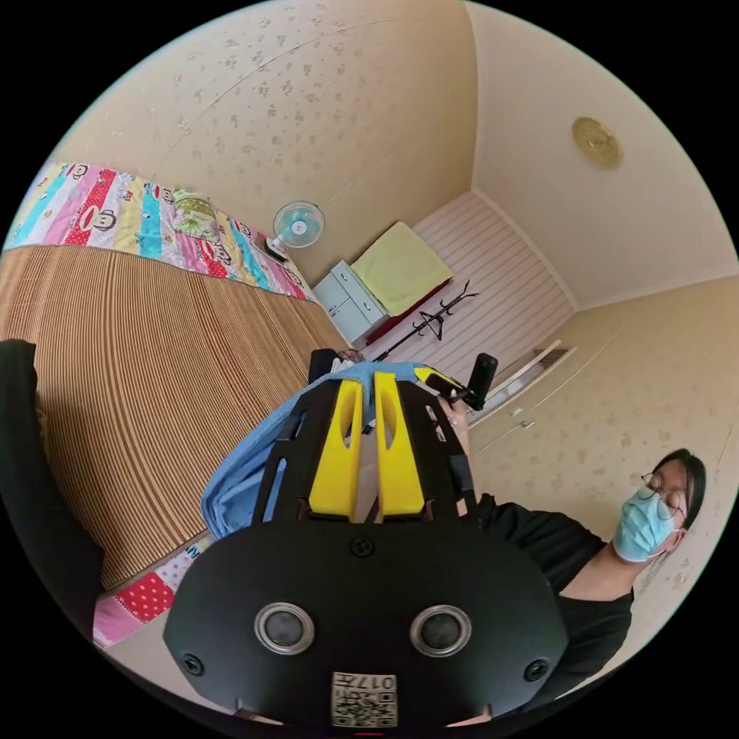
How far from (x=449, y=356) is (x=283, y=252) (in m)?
2.57

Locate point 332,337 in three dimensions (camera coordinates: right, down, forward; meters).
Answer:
(-0.307, -0.296, 1.552)

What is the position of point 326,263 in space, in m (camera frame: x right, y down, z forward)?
(-0.646, -1.534, 2.639)

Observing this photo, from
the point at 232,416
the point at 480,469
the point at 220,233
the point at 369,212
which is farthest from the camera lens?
the point at 369,212

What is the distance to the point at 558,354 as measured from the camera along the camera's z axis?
1.99 metres

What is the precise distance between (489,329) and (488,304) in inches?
15.03

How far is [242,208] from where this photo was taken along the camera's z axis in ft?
4.00

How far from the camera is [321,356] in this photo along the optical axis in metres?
1.17

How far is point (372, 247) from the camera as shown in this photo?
2758 mm

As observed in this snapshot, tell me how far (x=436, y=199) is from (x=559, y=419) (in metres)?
3.31

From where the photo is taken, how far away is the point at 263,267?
1.30 m

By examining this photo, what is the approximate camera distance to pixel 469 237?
2768 millimetres

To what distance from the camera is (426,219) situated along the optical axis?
9.408ft

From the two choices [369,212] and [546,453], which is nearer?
[546,453]

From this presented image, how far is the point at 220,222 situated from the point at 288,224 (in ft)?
1.78

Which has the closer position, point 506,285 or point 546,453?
point 546,453

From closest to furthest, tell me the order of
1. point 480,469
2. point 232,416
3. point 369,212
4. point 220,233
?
1. point 232,416
2. point 220,233
3. point 480,469
4. point 369,212

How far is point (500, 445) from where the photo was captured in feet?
5.14

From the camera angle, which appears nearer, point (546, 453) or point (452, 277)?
point (546, 453)

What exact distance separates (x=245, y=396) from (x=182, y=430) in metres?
0.26

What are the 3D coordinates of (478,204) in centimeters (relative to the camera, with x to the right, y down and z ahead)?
(171.4, -285.0, 263.3)

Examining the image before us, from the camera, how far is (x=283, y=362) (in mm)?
939

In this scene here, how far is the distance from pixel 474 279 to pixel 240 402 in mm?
3339
